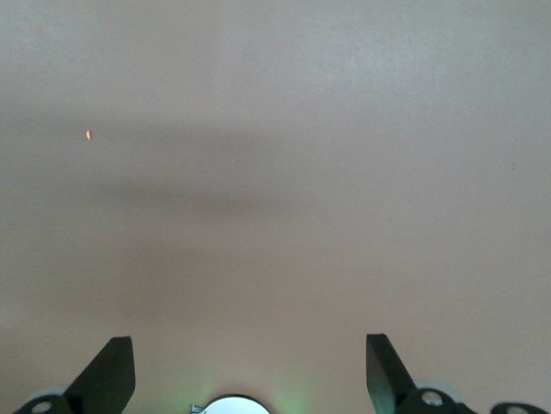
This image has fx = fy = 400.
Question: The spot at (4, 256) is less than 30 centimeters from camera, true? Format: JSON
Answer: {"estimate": false}

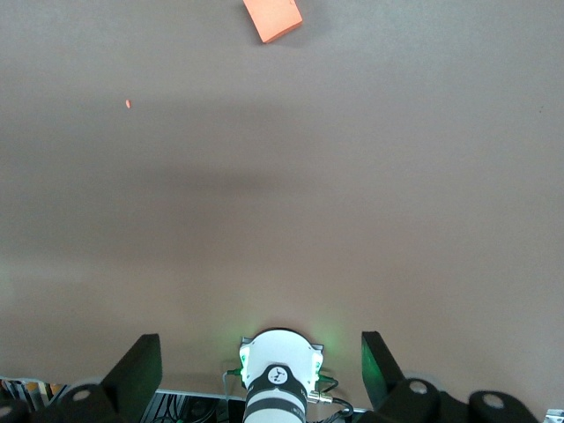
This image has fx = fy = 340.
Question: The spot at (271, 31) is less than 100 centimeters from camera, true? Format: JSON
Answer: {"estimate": true}

